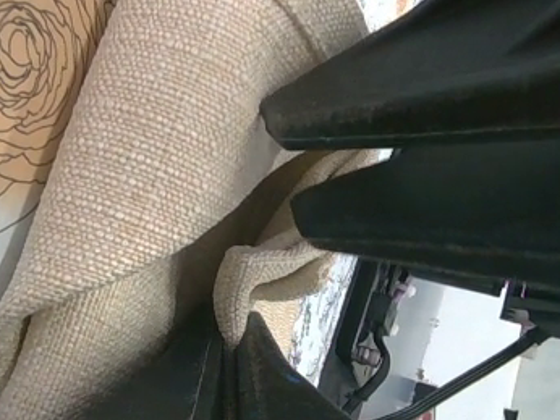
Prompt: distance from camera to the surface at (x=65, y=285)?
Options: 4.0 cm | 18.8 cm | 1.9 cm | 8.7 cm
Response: 8.7 cm

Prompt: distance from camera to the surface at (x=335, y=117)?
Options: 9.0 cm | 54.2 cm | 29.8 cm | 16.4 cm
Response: 9.0 cm

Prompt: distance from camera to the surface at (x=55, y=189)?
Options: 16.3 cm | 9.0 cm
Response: 9.0 cm

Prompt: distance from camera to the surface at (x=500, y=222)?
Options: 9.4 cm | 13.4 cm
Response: 9.4 cm

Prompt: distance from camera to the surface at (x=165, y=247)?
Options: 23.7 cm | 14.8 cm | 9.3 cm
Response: 9.3 cm

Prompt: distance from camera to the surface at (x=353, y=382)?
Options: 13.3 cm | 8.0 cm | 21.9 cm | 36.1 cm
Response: 36.1 cm

